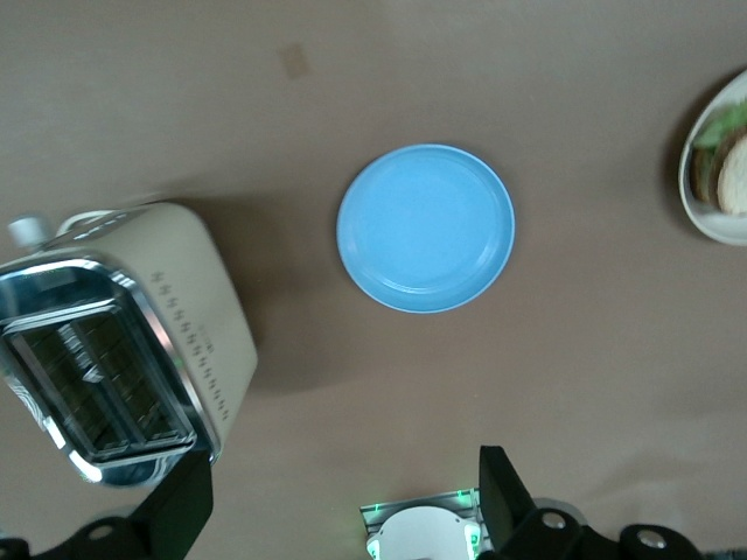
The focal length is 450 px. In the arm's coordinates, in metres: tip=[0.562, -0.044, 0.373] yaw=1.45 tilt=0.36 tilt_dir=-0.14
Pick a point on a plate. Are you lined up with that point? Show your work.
Plate: at (426, 226)
Going straight down, the gripper lands at: (367, 193)
Error right in the picture ≈ 0.066 m
Error up in the picture ≈ -0.041 m
Picture right, in the arm's axes = (cos(yaw), sin(yaw)) = (cos(1.45), sin(1.45)) = (0.121, 0.993)
Picture up, in the arm's axes = (-sin(yaw), cos(yaw)) = (-0.993, 0.121)
Move = error right · picture right + error up · picture up = 0.066 · (0.121, 0.993) + (-0.041) · (-0.993, 0.121) = (0.049, 0.061) m
Target = tip + move = (0.562, -0.044) + (0.049, 0.061) = (0.611, 0.017) m
Length of the move = √(0.049² + 0.061²) = 0.078 m
Lined up (within 0.02 m)? 0.078 ≥ 0.02, so no
